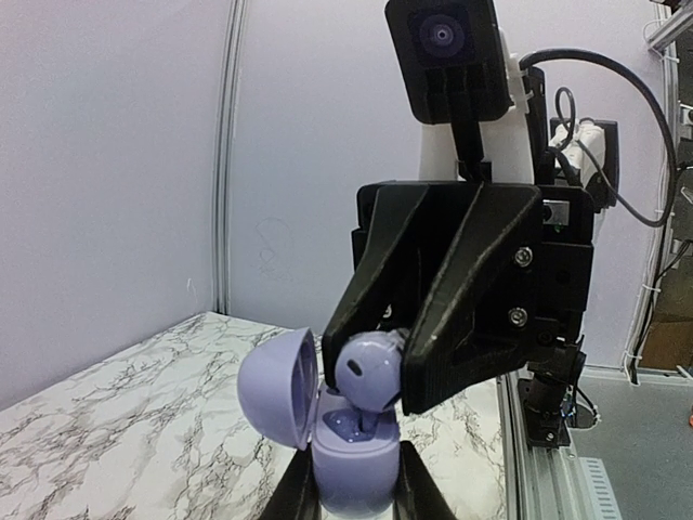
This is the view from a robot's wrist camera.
The charging case at (344, 449) to the point at (643, 199), how far? The distance is about 80 centimetres.
How far is the point at (248, 170) to the point at (174, 173)? Around 19 centimetres.
What depth does the camera see the charging case at (344, 449) at? Somewhere near 7 centimetres.
